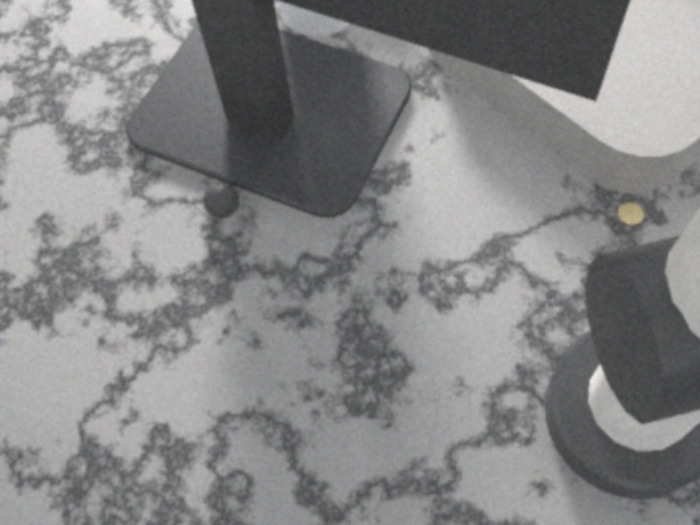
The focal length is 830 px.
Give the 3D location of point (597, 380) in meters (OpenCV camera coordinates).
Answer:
(0.167, 0.080, 0.555)

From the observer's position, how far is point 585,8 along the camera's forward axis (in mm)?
491

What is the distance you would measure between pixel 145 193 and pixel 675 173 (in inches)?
17.66

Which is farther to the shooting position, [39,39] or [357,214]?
[39,39]

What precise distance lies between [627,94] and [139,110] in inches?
17.24

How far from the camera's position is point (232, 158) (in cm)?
71.7

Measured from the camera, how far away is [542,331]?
639 mm

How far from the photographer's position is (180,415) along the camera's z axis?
0.623 meters

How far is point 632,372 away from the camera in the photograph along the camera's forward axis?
43.9 centimetres

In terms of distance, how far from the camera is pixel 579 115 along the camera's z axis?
729 millimetres

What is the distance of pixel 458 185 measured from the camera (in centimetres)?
70.4

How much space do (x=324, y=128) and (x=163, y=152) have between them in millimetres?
141

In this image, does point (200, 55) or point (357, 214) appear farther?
point (200, 55)

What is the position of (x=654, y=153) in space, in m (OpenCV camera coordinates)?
(0.241, -0.086, 0.646)

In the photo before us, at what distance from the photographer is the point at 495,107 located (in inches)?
29.13

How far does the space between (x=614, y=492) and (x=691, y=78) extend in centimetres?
39.0
